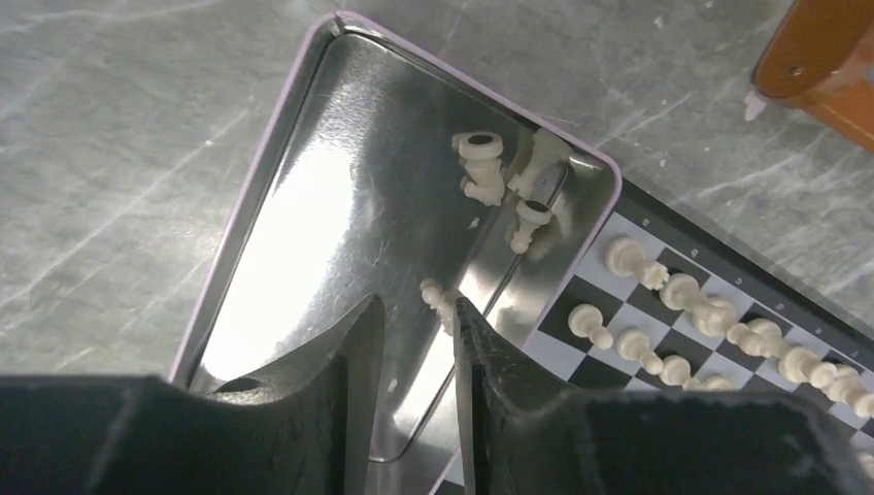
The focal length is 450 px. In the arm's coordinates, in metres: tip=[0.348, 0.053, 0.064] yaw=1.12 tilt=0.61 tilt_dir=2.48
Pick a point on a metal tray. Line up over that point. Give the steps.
Metal tray: pixel (356, 222)
Going straight down, the gripper lands at: (405, 252)
Offset right in the picture ≈ -0.022 m
Offset up in the picture ≈ 0.015 m
Picture right, in the arm's axes = (cos(yaw), sin(yaw)) = (cos(1.12), sin(1.12)) = (0.436, 0.900)
Picture up, in the arm's axes = (-sin(yaw), cos(yaw)) = (-0.900, 0.436)
Move = offset right × picture right + offset up × picture up = -0.022 × (0.436, 0.900) + 0.015 × (-0.900, 0.436) = (-0.023, -0.013) m
New position = tip + move = (0.348, 0.053) + (-0.023, -0.013) = (0.325, 0.040) m
Length of the move = √((-0.023)² + (-0.013)²) = 0.026 m
Lined up to begin with (within 0.02 m)? 0.026 ≥ 0.02, so no
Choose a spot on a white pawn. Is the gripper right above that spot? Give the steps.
White pawn: pixel (583, 319)
Going straight down, the gripper lands at: (405, 252)
Offset right in the picture ≈ 0.081 m
Offset up in the picture ≈ -0.029 m
Picture right, in the arm's axes = (cos(yaw), sin(yaw)) = (cos(1.12), sin(1.12)) = (0.436, 0.900)
Picture up, in the arm's axes = (-sin(yaw), cos(yaw)) = (-0.900, 0.436)
Move = offset right × picture right + offset up × picture up = 0.081 × (0.436, 0.900) + (-0.029) × (-0.900, 0.436) = (0.061, 0.060) m
New position = tip + move = (0.348, 0.053) + (0.061, 0.060) = (0.409, 0.113) m
Length of the move = √(0.061² + 0.060²) = 0.086 m
Lined up (within 0.02 m)? 0.086 ≥ 0.02, so no
